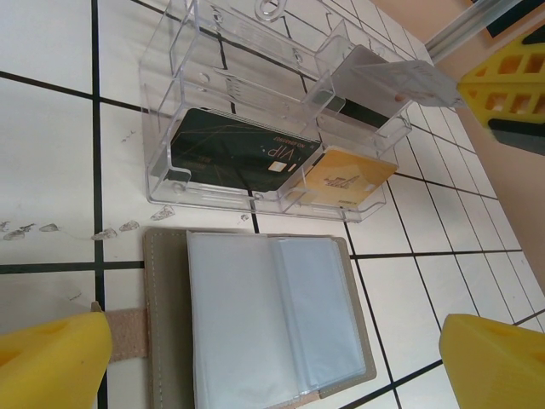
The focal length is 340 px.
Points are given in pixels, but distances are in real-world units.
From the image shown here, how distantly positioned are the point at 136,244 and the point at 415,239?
29.6 cm

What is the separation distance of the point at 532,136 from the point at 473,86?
1.80 inches

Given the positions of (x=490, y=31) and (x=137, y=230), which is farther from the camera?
(x=490, y=31)

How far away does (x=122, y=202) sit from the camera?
7.04 inches

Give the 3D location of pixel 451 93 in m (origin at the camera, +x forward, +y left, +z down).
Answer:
(0.227, -0.123, -0.077)

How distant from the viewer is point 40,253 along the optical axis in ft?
0.481

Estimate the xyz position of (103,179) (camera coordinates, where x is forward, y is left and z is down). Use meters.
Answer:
(0.178, 0.089, -0.014)

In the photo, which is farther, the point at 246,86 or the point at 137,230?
the point at 246,86

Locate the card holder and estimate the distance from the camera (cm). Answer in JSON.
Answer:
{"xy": [170, 341], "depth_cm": 16.1}

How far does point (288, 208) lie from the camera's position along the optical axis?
0.245 metres

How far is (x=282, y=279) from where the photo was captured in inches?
8.37

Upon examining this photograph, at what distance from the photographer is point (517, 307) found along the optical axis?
1.540 feet

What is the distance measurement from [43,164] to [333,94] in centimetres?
17.2

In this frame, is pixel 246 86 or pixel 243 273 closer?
pixel 243 273

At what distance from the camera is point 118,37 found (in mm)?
222

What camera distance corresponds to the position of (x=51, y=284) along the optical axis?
14.4cm

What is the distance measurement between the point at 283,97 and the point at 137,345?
9.53 inches

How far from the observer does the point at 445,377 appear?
11.60 inches
